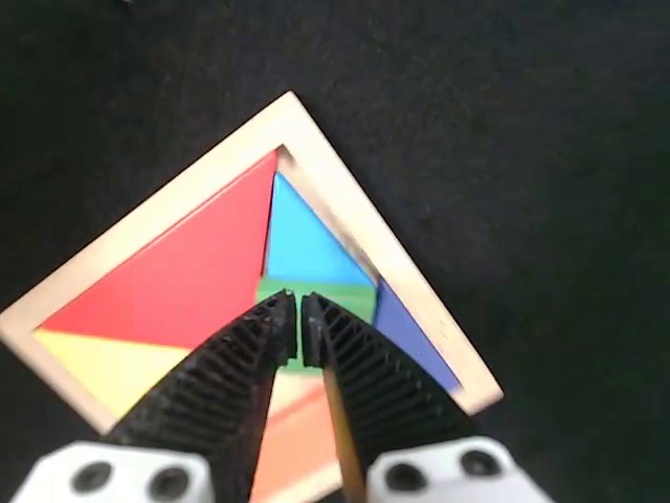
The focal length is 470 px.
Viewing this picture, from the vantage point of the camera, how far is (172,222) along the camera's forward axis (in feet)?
0.47

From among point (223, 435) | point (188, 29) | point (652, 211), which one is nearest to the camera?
point (223, 435)

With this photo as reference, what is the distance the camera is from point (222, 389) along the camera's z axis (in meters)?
0.10

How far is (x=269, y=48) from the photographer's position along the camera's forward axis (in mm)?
136

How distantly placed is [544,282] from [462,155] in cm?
5.3

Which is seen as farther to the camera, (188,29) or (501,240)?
(501,240)

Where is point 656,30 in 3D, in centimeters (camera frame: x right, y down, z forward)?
(9.6, -6.3, 13.8)

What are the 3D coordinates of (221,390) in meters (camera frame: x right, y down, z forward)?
(-0.021, 0.029, 0.094)

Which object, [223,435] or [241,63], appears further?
[241,63]

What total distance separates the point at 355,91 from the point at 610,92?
0.253 ft

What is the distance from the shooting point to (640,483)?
0.19 metres

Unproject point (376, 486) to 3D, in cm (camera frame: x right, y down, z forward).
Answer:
(0.7, 3.7, 7.3)

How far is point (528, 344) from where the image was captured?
168 millimetres

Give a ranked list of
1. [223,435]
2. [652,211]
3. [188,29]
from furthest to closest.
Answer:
[652,211] → [188,29] → [223,435]

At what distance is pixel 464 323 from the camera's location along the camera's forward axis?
16.5 cm

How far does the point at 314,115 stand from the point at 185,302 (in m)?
0.07

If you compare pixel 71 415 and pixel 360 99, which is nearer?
pixel 360 99

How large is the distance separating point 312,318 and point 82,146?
0.09 m

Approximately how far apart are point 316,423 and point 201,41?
131 mm

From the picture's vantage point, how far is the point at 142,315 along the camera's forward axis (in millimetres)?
155

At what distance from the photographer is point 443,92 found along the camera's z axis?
14.1cm

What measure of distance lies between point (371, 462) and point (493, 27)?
12.0cm

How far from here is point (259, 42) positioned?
13.6cm
